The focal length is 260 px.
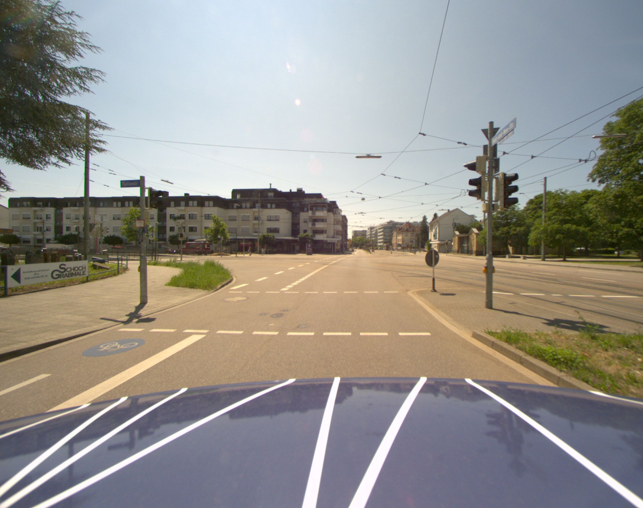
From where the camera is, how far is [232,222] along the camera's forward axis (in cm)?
6017

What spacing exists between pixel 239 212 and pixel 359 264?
138ft

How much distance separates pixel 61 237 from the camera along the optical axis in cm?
6262

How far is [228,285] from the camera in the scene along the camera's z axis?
39.3 ft

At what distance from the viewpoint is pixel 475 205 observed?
5.88 metres

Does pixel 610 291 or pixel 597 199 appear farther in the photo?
pixel 597 199

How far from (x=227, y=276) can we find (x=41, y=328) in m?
8.29

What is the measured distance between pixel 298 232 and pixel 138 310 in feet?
188

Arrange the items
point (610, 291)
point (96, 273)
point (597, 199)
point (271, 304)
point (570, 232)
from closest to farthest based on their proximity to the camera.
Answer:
point (271, 304), point (610, 291), point (96, 273), point (597, 199), point (570, 232)

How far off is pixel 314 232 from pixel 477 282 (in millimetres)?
56927

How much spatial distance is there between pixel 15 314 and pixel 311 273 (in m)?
11.9

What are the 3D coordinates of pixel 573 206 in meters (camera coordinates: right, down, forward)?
(29.63, -5.53, 28.04)

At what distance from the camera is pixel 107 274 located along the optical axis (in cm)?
1181

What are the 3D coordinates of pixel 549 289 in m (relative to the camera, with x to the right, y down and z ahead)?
(9.80, 1.52, 10.34)

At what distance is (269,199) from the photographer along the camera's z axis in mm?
58700

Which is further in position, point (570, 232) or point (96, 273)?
point (570, 232)

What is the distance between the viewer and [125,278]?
493 inches

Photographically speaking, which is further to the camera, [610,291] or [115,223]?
[115,223]

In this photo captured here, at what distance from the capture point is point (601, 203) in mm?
18310

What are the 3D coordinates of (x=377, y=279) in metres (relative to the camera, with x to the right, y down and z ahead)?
(3.10, 1.37, 13.88)

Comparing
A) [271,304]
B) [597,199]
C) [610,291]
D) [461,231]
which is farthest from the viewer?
[461,231]

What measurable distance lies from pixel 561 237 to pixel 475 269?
1520 centimetres

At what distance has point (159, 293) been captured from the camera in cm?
922
